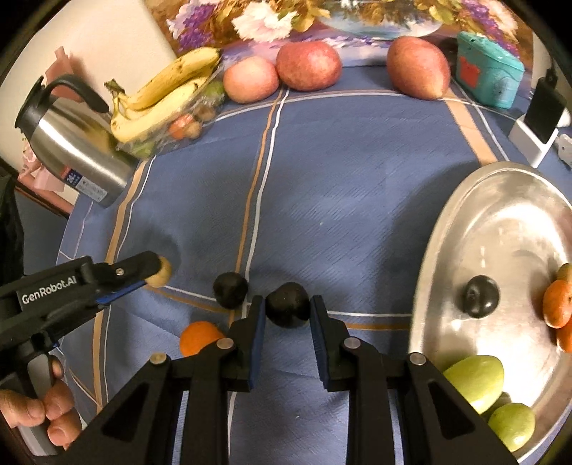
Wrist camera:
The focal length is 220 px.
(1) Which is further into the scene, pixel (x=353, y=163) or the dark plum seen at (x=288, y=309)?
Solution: Pixel (x=353, y=163).
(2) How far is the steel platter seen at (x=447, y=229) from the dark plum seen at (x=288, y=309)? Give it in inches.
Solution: 3.9 in.
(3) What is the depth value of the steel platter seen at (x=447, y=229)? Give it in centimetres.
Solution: 9.5 cm.
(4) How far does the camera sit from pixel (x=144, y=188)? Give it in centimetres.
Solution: 25.1 cm.
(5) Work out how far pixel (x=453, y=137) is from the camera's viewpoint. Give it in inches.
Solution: 5.4 in.
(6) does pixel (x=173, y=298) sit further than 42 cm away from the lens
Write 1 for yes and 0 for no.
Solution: 0
